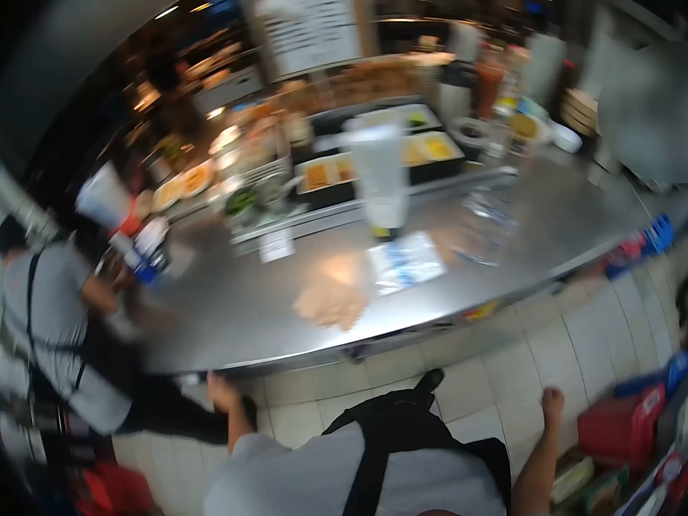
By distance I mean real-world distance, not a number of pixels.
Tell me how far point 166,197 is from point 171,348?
61.4cm

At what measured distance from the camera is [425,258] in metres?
0.61

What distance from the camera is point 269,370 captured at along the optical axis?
4.299 feet

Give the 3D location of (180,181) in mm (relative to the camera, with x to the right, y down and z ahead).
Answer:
(-689, -316, 918)

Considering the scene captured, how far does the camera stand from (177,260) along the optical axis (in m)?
0.89

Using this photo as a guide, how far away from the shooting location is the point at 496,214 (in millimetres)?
650

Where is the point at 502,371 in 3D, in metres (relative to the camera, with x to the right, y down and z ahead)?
(0.805, 0.586, 1.087)

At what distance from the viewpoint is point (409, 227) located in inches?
25.95

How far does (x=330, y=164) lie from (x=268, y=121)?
0.849 ft

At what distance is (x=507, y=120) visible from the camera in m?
0.67

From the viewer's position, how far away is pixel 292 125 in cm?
72.0

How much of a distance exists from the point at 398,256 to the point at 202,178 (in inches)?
31.86

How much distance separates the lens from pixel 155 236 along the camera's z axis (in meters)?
0.85

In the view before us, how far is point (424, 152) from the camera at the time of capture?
66.2 centimetres

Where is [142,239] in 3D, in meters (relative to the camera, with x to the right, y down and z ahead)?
(-0.823, -0.074, 0.839)

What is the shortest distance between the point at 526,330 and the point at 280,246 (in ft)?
4.33
